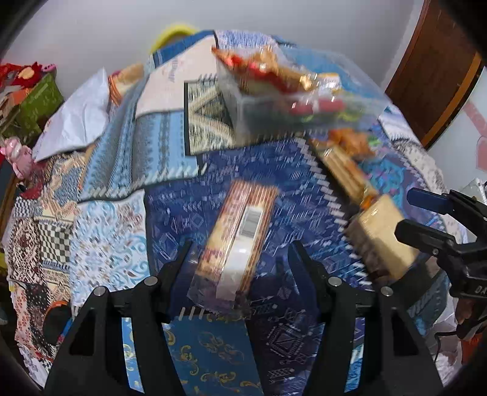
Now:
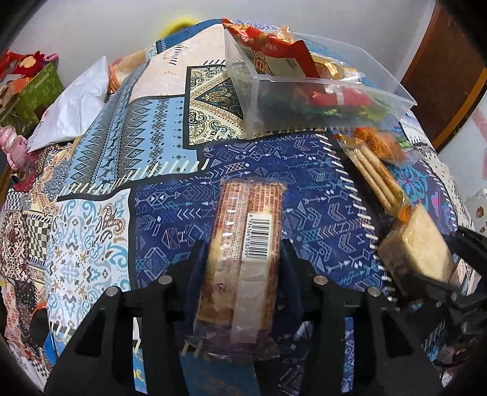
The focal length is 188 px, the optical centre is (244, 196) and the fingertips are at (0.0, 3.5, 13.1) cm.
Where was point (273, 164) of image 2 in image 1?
[258, 166]
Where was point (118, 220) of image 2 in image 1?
[136, 216]
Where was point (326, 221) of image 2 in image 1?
[299, 209]
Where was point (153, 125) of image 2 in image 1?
[159, 137]
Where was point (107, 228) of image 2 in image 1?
[127, 222]
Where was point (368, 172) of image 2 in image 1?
[336, 169]
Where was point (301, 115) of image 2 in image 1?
[283, 123]
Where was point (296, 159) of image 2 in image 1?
[276, 161]
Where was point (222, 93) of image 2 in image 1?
[215, 107]
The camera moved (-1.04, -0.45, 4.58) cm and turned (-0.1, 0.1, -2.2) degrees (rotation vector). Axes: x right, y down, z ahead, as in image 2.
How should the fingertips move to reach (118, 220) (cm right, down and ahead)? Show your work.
Same point in image 1: (136, 216)
Lens distortion: too large to triangulate
Depth ≈ 14.0 cm
Right of the camera ≈ -11.2 cm
Down from the camera ≈ 2.1 cm
Offset = (right, down, depth) - fingertips = (-11.2, 2.1, 14.0) - (0.0, 3.5, 13.1) = (-11.2, -1.4, 0.9) cm
Between the fingers? no
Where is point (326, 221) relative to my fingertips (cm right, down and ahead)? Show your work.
Same point in image 1: (299, 209)
Lens distortion: too large to triangulate
Depth ≈ 13.6 cm
Right of the camera ≈ 6.4 cm
Down from the camera ≈ 1.9 cm
Offset = (right, down, depth) - fingertips = (6.4, 1.9, 13.6) - (0.0, 3.5, 13.1) = (6.4, -1.6, 0.5) cm
Between the fingers? no
